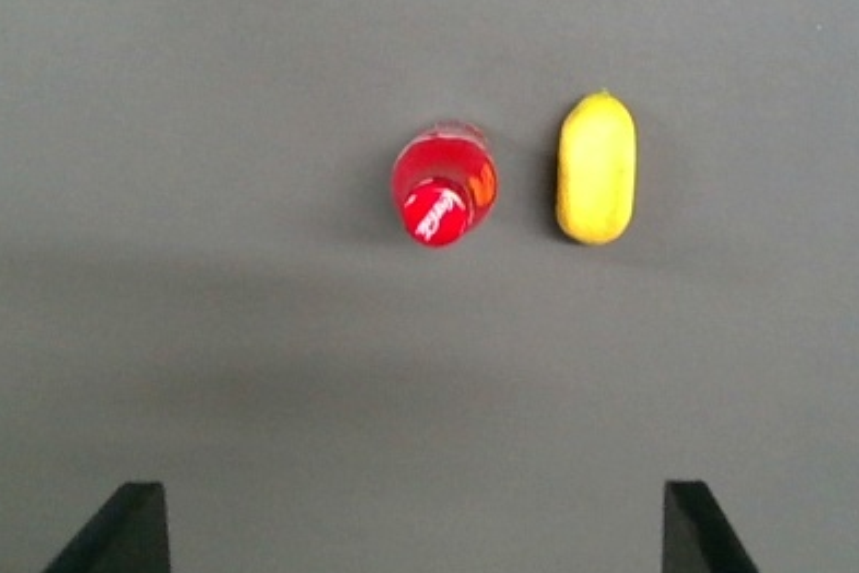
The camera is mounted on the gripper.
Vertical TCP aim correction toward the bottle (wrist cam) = up
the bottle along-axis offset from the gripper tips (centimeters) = 21
